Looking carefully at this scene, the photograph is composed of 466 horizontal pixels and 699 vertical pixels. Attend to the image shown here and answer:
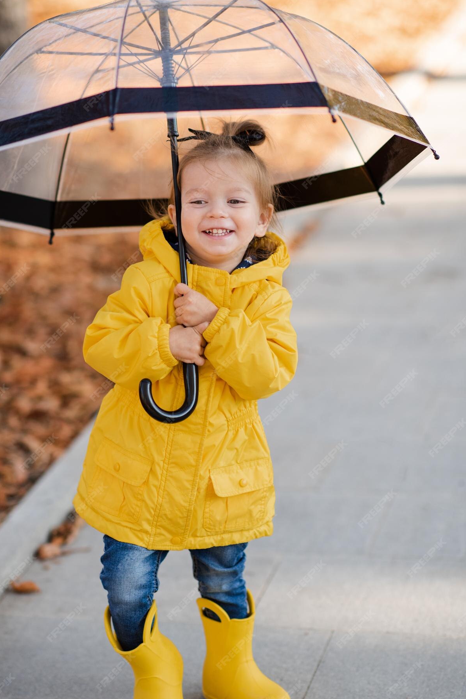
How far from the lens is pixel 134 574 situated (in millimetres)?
2600

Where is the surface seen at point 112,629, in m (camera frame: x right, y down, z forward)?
(-0.43, 1.01, 3.06)

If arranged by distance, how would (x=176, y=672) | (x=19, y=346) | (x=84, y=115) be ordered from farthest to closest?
1. (x=19, y=346)
2. (x=176, y=672)
3. (x=84, y=115)

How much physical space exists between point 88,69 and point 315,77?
65cm

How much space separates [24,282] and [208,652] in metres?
4.95

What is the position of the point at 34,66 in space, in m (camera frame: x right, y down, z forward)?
(-0.59, -0.84, 2.56)

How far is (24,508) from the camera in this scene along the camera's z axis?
4.11 meters

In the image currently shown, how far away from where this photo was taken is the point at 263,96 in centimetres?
226

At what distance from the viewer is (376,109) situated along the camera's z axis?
8.06 feet

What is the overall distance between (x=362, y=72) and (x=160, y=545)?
156 centimetres

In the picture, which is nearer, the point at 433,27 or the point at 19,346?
the point at 19,346

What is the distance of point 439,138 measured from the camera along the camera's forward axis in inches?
411

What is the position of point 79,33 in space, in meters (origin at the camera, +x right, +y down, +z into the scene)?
(-0.45, -0.93, 2.54)

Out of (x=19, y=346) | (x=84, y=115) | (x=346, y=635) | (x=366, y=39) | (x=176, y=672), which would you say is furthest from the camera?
(x=366, y=39)

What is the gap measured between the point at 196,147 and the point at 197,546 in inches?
48.1

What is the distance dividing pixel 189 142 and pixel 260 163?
0.80ft

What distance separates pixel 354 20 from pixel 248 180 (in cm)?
1632

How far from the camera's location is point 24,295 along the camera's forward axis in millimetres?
7007

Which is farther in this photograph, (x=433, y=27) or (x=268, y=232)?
(x=433, y=27)

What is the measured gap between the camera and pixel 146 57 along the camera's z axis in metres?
2.43

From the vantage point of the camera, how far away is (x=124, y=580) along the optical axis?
260cm

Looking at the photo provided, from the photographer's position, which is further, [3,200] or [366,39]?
[366,39]

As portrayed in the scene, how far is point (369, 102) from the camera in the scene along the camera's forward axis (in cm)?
245
